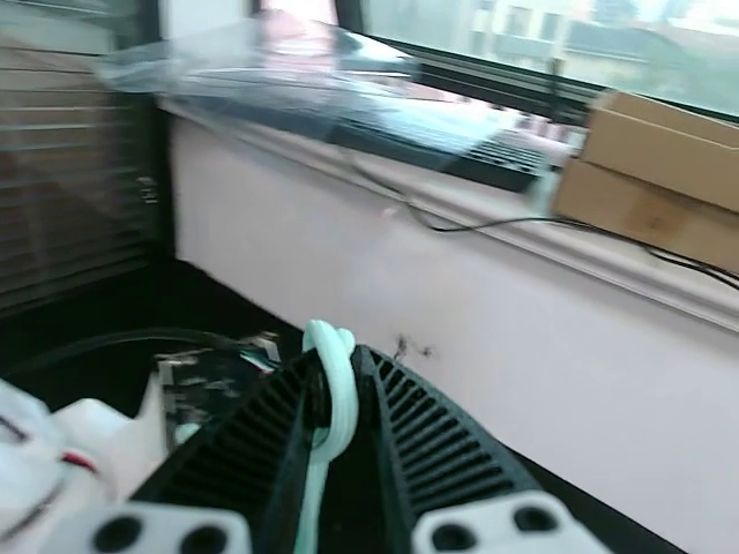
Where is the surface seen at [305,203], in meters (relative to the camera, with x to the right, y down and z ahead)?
(-0.072, -0.077, 0.600)

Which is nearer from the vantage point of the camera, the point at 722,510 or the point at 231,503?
the point at 231,503

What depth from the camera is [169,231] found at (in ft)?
2.503

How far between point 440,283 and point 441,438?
0.444 m

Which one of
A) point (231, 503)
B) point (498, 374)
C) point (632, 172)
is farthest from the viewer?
point (498, 374)

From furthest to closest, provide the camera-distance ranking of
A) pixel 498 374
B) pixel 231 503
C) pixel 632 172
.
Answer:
pixel 498 374 → pixel 632 172 → pixel 231 503

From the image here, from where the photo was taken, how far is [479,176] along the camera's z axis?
1.603 ft

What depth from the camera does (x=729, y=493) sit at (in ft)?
1.470

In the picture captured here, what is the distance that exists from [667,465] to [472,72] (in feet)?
1.564

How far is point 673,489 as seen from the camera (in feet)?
1.562

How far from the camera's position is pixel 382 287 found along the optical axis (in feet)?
1.903

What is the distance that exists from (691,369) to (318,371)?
0.413 meters

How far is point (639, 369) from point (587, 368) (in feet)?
0.142

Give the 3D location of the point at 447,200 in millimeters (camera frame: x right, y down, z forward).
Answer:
(73, -65, 480)

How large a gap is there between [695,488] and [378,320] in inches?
13.41

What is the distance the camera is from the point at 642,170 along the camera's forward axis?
0.370 m

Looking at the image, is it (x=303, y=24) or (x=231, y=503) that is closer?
(x=231, y=503)

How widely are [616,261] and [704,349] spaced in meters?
0.104

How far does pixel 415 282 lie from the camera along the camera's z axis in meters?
0.554

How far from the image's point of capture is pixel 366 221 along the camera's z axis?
22.04 inches

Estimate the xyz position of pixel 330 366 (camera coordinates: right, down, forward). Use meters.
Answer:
(-0.009, 0.023, 0.123)

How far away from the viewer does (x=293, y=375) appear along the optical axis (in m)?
0.119
